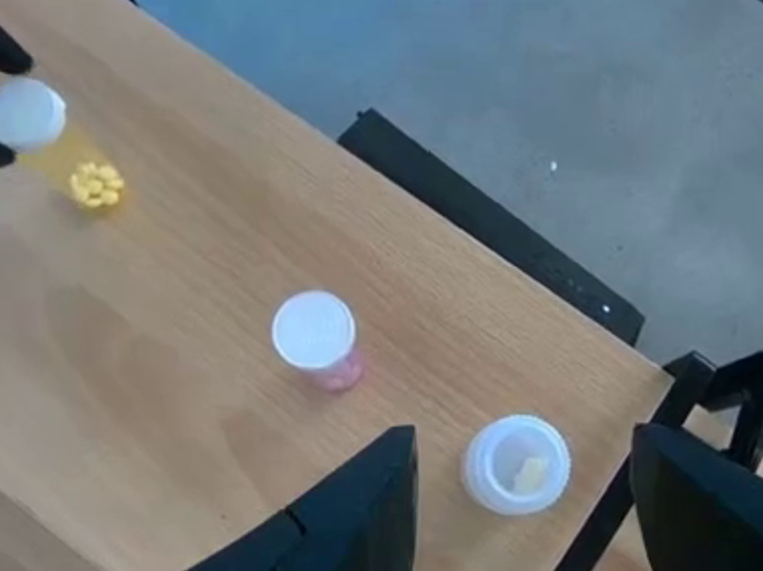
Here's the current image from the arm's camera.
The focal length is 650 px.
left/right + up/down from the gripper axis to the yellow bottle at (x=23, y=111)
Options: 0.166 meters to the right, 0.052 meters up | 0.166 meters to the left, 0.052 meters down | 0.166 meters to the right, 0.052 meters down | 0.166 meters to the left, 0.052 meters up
0.166 meters to the left, 0.052 meters up
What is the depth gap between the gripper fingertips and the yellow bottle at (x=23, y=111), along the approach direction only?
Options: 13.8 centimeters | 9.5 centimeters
13.8 centimeters
